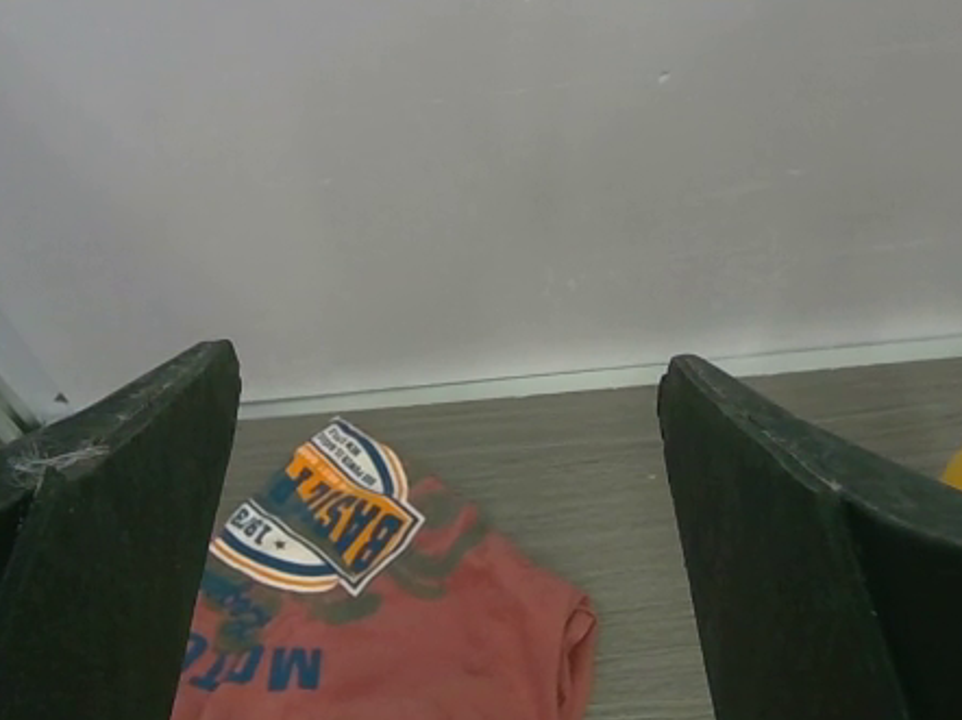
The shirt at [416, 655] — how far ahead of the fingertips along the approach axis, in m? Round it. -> approximately 0.05 m
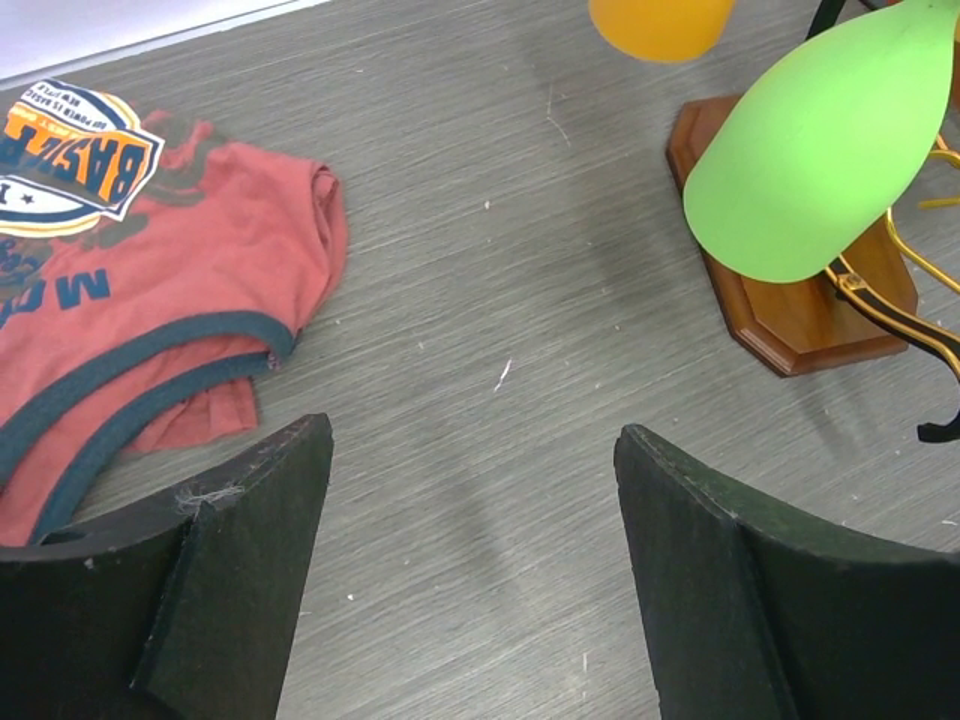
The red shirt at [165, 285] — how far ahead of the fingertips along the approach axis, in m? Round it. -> approximately 0.17 m
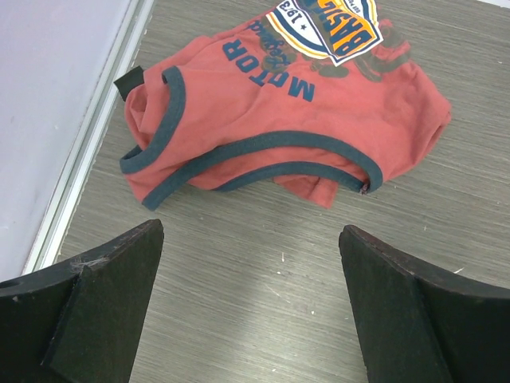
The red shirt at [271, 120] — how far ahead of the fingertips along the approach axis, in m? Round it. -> approximately 0.18 m
